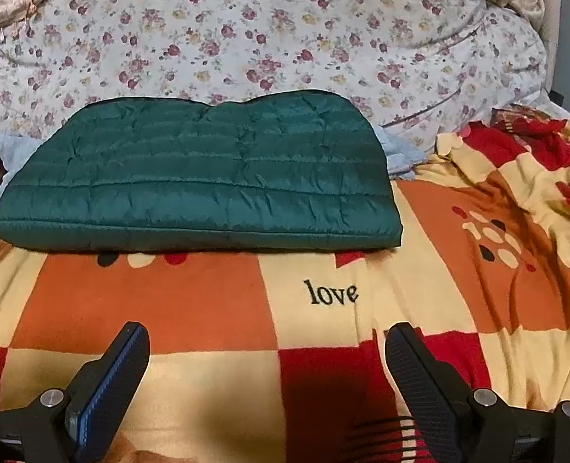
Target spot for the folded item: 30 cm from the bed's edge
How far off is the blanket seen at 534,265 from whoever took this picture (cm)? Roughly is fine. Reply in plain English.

It's 37cm away.

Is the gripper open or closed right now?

The gripper is open, with its two fingers spread wide apart.

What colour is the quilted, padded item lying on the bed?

Dark green

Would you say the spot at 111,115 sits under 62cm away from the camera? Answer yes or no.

yes

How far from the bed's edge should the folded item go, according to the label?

30 cm

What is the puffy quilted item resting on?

It is resting on a patchwork-patterned blanket, in front of the floral fabric.

